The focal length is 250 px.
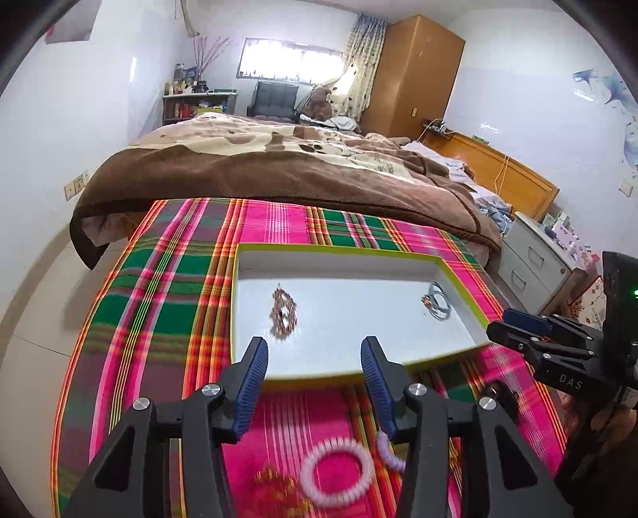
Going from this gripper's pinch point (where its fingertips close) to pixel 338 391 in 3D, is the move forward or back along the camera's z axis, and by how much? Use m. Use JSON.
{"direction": "forward", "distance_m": 0.054}

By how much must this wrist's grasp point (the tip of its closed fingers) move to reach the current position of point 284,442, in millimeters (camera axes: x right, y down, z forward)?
(-22, 81, 14)

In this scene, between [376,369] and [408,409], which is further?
[376,369]

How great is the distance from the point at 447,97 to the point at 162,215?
264.4cm

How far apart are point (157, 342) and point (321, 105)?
279.9 centimetres

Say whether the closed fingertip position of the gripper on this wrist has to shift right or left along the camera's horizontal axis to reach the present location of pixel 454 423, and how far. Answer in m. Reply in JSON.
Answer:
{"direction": "right", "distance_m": 0.047}

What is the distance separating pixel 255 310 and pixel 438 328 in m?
0.206

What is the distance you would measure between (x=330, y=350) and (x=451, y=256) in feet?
1.088

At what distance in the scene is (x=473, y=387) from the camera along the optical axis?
20.6cm

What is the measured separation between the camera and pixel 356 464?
139 mm

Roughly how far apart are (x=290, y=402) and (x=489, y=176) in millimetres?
1877

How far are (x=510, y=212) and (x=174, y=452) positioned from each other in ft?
5.417

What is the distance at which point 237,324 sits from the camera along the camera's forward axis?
0.690 feet

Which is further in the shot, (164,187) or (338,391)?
(164,187)

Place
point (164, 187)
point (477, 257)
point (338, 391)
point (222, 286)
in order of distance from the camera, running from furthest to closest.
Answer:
point (477, 257) → point (164, 187) → point (222, 286) → point (338, 391)

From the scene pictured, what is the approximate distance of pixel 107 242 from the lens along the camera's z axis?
2.033ft

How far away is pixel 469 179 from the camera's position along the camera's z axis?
52.16 inches

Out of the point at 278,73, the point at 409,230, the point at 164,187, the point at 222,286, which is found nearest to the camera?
the point at 222,286

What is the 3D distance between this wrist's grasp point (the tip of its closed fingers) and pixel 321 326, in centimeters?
10.1

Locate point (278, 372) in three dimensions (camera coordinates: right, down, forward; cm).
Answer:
(-3.0, 7.5, 18.5)

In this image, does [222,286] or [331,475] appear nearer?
[331,475]

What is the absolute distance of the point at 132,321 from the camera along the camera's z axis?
178 millimetres

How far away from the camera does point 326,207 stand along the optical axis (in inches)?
27.63

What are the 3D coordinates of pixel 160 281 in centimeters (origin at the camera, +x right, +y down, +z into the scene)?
(-16.4, 0.3, 22.2)

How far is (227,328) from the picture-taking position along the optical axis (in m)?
0.206

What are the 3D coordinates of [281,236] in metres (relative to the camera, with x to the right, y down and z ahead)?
(-0.048, -0.058, 0.333)

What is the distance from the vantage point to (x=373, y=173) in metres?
0.914
